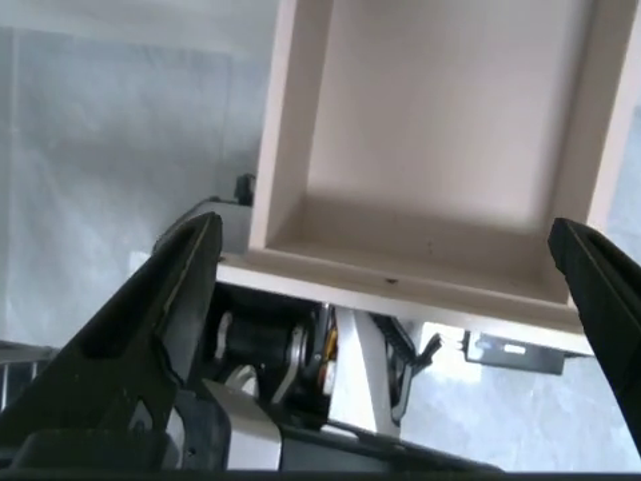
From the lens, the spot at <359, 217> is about 588 mm away.
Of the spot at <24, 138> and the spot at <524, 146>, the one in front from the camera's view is the spot at <524, 146>.
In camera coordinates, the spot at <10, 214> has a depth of 1192 mm.
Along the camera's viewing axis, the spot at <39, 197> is 1168 mm out.
